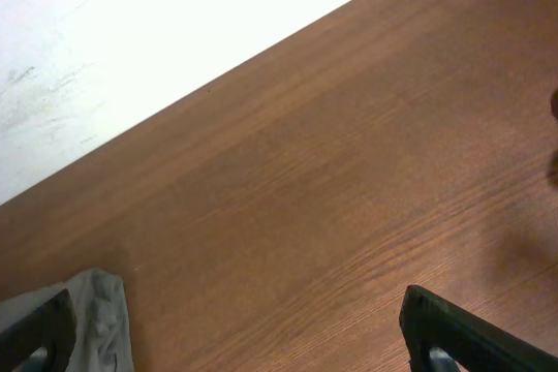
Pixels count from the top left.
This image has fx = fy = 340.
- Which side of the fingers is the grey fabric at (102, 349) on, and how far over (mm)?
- 155 mm left
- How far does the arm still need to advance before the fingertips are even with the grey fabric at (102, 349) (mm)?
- approx. 184 mm
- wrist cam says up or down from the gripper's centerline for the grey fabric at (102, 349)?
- down
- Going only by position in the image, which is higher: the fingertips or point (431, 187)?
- point (431, 187)
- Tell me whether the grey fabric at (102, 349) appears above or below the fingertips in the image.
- below
